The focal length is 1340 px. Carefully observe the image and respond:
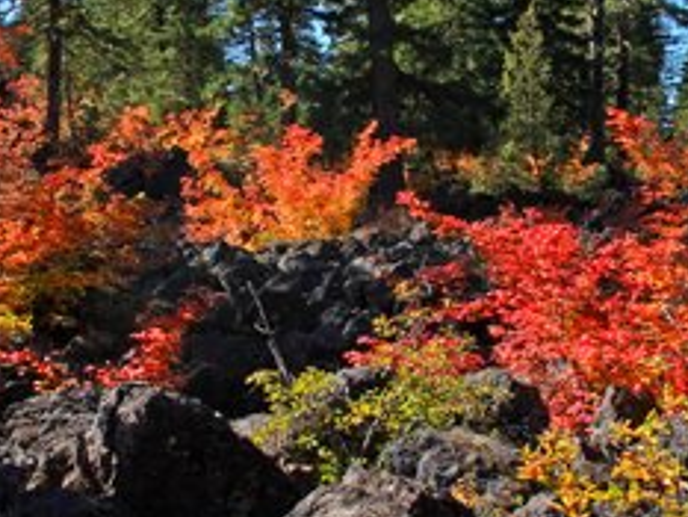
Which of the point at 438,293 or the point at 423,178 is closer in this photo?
the point at 438,293

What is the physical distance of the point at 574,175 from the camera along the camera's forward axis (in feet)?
90.5

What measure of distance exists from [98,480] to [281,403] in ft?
8.88

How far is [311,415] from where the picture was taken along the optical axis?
11.1 metres

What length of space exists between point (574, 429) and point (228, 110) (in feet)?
72.7

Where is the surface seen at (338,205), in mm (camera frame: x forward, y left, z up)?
(22023, 22, 857)

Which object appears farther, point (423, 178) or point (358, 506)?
point (423, 178)

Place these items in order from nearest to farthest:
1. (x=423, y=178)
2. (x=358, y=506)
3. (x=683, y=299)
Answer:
(x=358, y=506), (x=683, y=299), (x=423, y=178)

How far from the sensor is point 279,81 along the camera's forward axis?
34.2 metres

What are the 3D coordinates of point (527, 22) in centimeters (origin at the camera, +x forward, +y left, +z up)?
(2972, -412, 528)

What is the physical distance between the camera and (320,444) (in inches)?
429

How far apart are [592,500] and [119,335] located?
9.82m

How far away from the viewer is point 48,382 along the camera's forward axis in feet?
43.7

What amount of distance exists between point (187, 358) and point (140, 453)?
591 centimetres

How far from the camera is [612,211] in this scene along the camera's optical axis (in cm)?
2387

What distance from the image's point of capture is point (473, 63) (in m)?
32.9

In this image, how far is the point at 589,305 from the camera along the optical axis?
11895 mm

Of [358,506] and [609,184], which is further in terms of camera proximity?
[609,184]

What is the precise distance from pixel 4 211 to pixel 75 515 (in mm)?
8038

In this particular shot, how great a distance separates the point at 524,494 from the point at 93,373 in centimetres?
652

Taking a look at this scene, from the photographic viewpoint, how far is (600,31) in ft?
102

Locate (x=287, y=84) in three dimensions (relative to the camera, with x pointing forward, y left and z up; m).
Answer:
(34.24, 1.26, 4.34)

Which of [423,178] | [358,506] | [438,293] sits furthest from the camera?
[423,178]
